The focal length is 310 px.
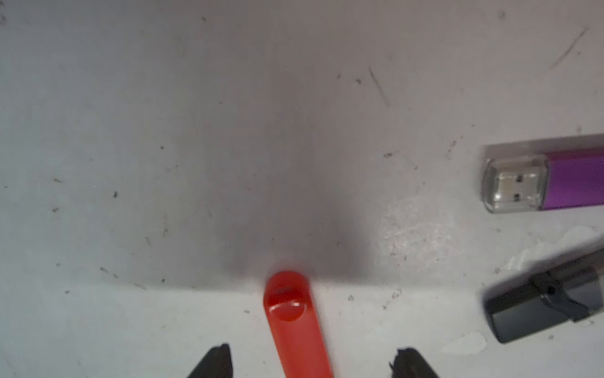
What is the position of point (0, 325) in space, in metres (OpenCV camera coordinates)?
(-0.112, 0.048, 0.124)

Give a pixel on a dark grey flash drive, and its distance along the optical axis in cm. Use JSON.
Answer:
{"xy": [565, 294], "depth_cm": 10.4}

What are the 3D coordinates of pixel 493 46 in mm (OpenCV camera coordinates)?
(54, -38, 86)

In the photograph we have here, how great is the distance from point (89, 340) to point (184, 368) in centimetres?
3.7

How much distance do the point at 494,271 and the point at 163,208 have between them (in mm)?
118

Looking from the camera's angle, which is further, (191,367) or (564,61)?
(191,367)

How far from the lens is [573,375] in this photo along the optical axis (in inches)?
4.98

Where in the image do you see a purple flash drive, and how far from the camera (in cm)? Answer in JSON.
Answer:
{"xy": [579, 178], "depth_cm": 9.1}

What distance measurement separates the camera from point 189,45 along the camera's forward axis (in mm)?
89

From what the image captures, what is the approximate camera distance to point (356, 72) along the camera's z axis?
90mm

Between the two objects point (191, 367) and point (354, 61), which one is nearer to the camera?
point (354, 61)

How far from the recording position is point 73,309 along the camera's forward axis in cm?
12.1

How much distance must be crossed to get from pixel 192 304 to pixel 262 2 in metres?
0.098

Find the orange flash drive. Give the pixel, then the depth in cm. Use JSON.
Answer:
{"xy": [297, 344], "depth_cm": 11.5}

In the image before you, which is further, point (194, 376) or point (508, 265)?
point (508, 265)

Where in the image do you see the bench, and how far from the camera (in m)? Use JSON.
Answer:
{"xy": [69, 154], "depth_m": 0.101}

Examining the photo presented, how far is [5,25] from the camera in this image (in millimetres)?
89

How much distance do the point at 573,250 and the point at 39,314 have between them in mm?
196

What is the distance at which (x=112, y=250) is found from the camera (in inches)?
4.41

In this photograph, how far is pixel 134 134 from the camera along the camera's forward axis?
98 millimetres

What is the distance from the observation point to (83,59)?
3.60 inches
